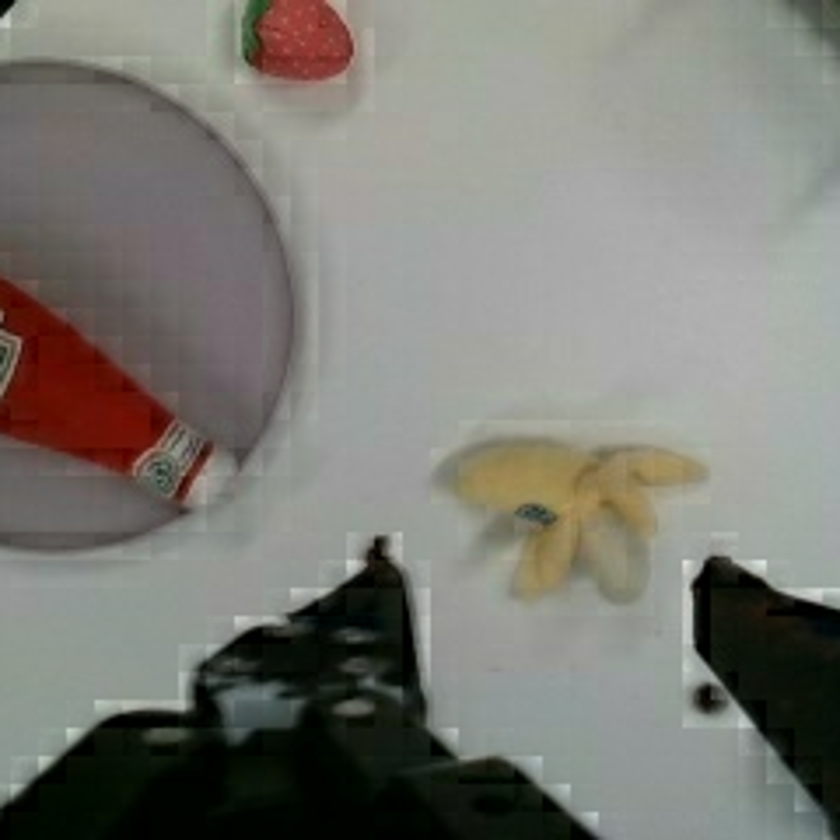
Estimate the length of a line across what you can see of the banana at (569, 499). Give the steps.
Real span: about 7.5 cm
Edges: (563, 585), (574, 446)
Span in the image = sqrt((574 - 563)^2 + (585 - 446)^2) = 139 px
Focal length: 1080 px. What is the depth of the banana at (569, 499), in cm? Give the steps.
Distance from the camera = focal length * real span / span in the image = 1080 * 7.5 / 139 = 58.3 cm
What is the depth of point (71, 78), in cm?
54.4
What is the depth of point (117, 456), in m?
0.517
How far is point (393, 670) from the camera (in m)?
0.121
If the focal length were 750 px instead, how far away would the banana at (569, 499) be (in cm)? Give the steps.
Distance from the camera = focal length * real span / span in the image = 750 * 7.5 / 139 = 40.5 cm
